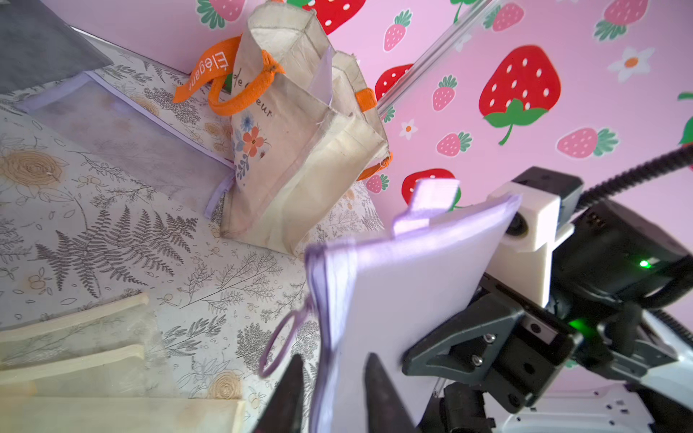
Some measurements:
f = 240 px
The off-center distance of the canvas bag @ 306,143 from the gripper centerline is 39 mm to the left.
The canvas bag @ 306,143 appears at a camera distance of 300 mm.
